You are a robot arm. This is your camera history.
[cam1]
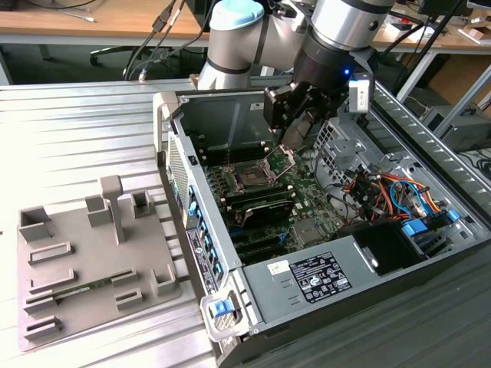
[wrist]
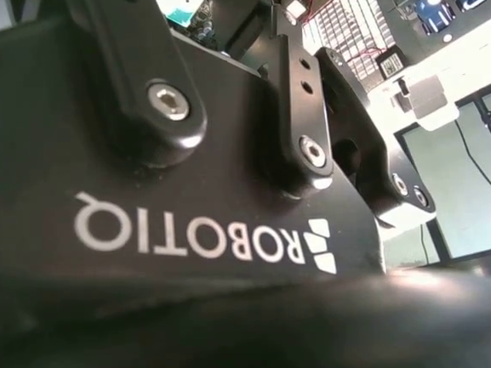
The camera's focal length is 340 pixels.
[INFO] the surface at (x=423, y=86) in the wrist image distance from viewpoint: 352 mm
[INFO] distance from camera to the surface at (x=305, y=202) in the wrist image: 87 mm
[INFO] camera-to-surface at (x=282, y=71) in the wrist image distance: 103 mm
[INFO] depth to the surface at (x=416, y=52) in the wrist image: 234 mm
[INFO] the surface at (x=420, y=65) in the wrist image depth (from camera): 225 mm
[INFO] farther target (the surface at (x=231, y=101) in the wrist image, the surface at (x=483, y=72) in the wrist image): the surface at (x=483, y=72) in the wrist image
